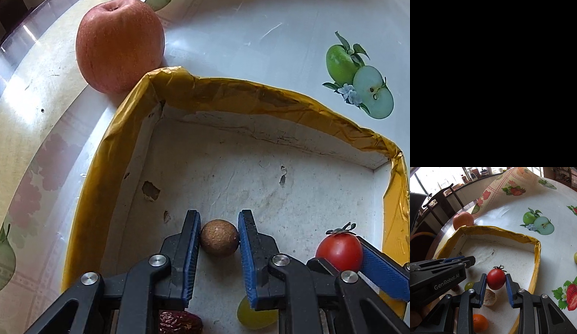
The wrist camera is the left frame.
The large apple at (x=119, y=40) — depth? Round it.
Somewhere near 12cm.
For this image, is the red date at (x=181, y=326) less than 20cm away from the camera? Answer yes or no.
Yes
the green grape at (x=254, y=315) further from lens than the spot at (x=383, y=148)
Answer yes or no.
No
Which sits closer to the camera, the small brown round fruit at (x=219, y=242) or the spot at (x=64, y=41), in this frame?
The closer one is the small brown round fruit at (x=219, y=242).
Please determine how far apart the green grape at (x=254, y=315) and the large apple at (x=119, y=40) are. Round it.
Best guess: 18cm.
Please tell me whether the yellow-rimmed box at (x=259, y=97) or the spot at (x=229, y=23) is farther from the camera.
That's the spot at (x=229, y=23).
